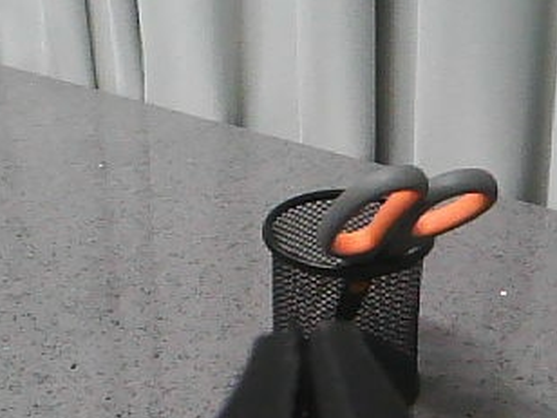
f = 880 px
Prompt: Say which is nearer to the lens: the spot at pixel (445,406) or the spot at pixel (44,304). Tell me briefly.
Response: The spot at pixel (445,406) is nearer.

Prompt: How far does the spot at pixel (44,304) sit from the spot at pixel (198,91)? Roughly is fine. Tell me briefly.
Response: It's about 33 centimetres.

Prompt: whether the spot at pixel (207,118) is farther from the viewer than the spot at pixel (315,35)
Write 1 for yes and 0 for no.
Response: 1

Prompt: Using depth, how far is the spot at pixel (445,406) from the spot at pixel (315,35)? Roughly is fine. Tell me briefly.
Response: I'd say 37 centimetres.

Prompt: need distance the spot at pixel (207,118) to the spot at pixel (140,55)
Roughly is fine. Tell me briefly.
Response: 10 centimetres or so.

